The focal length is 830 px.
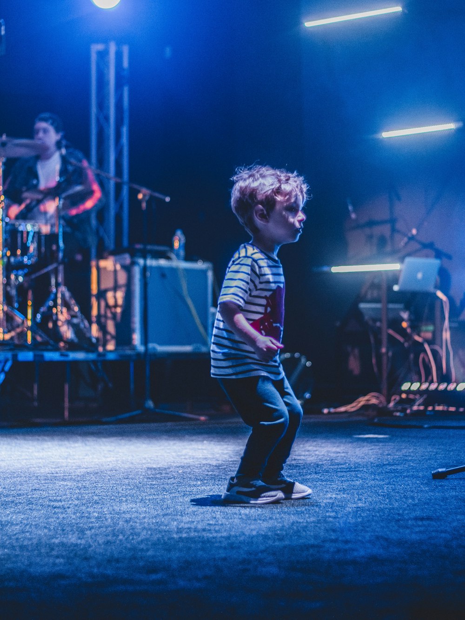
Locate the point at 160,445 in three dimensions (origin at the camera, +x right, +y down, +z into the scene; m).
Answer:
(-0.38, 0.72, 4.41)

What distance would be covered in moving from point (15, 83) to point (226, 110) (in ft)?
7.46

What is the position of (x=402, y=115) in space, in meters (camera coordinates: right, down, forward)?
(1.71, -1.96, 8.38)

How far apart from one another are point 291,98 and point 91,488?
6132 millimetres

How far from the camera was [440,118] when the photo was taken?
829 cm

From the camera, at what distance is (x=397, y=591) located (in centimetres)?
152

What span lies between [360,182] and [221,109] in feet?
5.34

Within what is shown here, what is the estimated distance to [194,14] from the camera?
8.60 metres

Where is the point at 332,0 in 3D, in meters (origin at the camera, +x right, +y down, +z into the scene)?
(0.98, -3.03, 8.18)

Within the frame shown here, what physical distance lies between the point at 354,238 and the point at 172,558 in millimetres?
7056

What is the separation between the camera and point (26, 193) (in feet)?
21.8

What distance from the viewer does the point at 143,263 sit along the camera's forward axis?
6.02 m

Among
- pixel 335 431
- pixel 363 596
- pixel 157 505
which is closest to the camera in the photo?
pixel 363 596

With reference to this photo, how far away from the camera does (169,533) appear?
6.84 feet

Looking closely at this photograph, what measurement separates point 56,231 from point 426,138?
4.00 meters

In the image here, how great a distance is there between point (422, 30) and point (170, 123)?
9.03 feet

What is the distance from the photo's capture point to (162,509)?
244 cm

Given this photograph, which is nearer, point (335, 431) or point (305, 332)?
point (335, 431)

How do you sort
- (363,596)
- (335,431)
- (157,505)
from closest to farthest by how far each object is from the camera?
1. (363,596)
2. (157,505)
3. (335,431)

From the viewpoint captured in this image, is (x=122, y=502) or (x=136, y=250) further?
(x=136, y=250)

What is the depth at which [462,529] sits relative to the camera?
6.84ft

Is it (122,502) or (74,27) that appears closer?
(122,502)

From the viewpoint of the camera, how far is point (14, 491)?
9.35 ft
